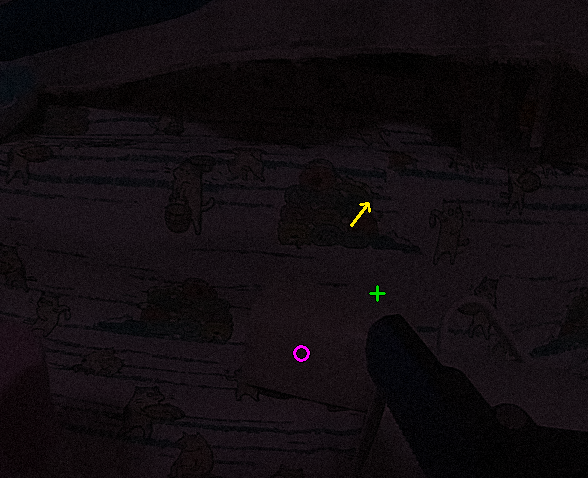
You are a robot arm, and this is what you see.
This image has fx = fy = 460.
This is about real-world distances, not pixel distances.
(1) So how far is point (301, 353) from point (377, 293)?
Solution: ~9.5 cm
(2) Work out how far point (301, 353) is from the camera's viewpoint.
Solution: It's about 28.0 cm away.
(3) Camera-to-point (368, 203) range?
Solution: Depth: 33.1 cm.
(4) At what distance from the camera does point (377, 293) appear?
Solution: Point (377, 293) sits about 34.9 cm away.
